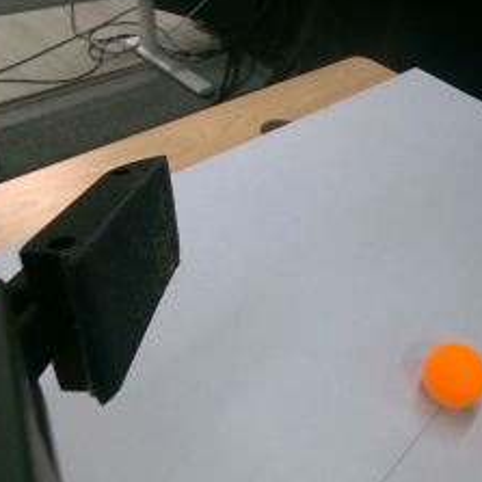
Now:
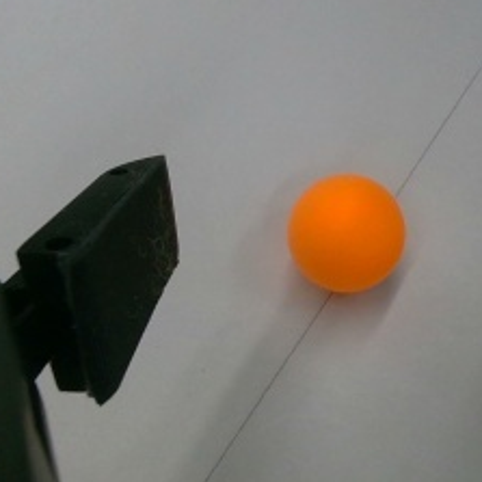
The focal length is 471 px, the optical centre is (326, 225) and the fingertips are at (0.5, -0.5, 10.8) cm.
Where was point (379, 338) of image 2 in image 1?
[468, 439]
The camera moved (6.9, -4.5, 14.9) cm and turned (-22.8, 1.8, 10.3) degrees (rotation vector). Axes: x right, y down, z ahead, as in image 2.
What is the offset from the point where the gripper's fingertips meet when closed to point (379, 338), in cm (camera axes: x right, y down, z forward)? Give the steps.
In image 1: (468, 439)
Lens distortion: small
Corrected for the turn = (468, 439) rotated by (22.8, -1.8, -10.3) degrees = (458, 214)
Parallax in y = 214 - 338 = -124 px
Pixels from centre = 214 - 225 = -11 px
Depth = (focal length * move down - pixels from centre * move ahead) / parallax = (471 * (-4.5) - (-11) * 14.9) / (-124) = (-2119.5 - (-163.9)) / (-124) = -1955.6 / (-124) = 15.8 cm
Right of the camera = (x - centre x) * depth / focal length = (379 - 326) * 15.8 / 471 = 1.8 cm
Down from the camera = (y - centre y) * depth / focal length = (338 - 225) * 15.8 / 471 = 3.8 cm
Offset = (right, down, depth) - fingertips = (1.8, 3.8, 15.8) - (0.5, -0.5, 10.8) = (1.3, 4.3, 5.0) cm
Between the fingers? no
